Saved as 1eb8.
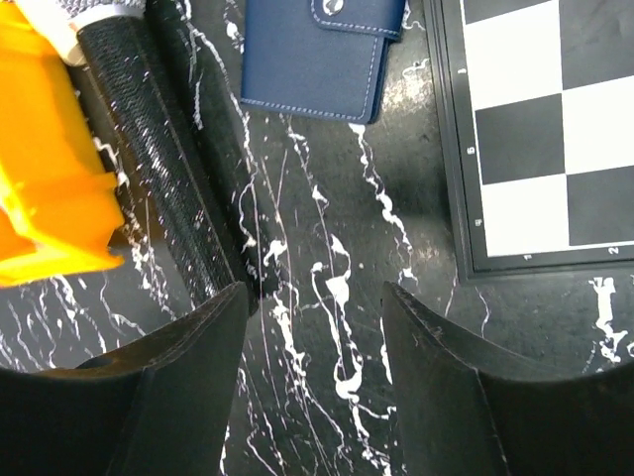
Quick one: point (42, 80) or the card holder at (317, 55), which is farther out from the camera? point (42, 80)
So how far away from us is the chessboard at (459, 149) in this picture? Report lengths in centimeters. 18
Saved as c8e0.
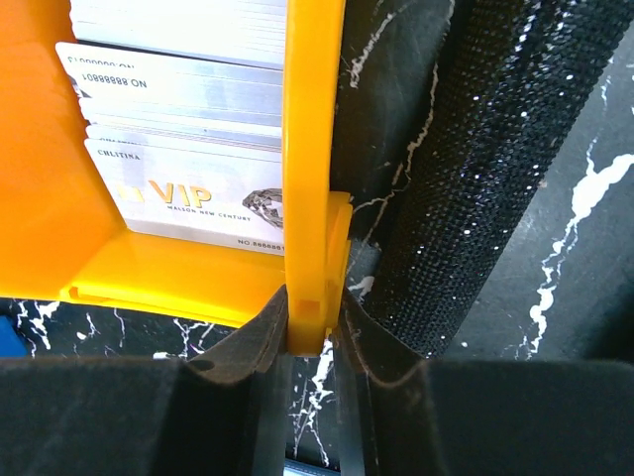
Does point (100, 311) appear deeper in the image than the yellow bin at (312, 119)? Yes.
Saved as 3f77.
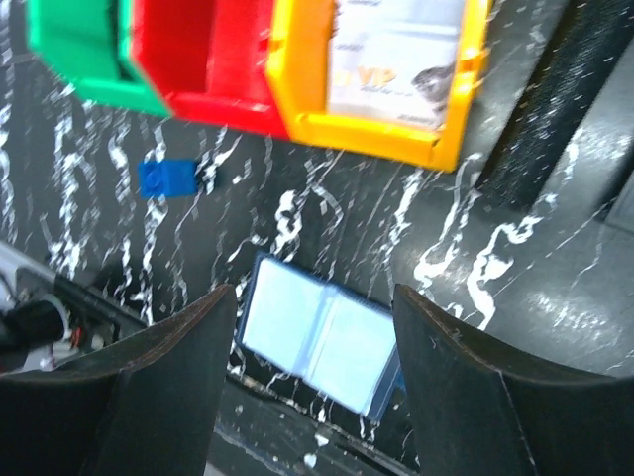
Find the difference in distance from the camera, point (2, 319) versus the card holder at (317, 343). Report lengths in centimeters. 9
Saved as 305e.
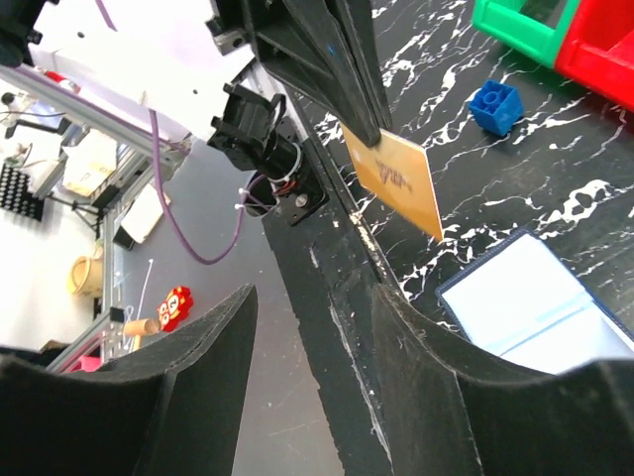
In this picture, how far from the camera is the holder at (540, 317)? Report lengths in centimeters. 31
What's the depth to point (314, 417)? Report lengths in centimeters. 42
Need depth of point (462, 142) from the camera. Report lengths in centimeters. 42
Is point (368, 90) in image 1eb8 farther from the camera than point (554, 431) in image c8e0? Yes.
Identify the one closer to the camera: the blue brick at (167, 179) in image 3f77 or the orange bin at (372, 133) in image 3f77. orange bin
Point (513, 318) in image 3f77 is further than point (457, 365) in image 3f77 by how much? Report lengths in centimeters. 20
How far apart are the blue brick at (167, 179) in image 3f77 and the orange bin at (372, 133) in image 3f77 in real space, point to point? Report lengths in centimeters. 19
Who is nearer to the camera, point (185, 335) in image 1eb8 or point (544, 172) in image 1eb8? point (185, 335) in image 1eb8
